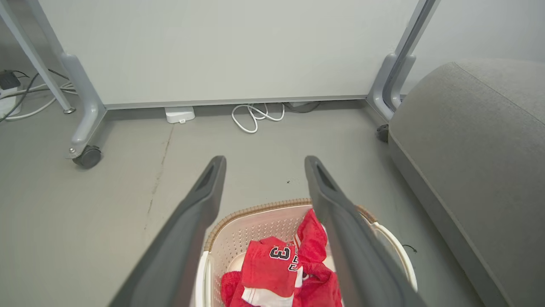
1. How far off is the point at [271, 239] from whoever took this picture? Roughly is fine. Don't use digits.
Three hundred forty-four millimetres.
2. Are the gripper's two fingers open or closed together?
Open, with a gap between them.
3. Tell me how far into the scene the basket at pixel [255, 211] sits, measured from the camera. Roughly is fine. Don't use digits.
Three hundred forty-nine millimetres.
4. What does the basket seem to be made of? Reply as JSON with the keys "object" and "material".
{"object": "basket", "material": "plastic"}
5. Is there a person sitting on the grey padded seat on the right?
No, nobody is there.
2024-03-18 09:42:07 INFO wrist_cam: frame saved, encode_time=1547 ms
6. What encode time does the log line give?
1547 ms
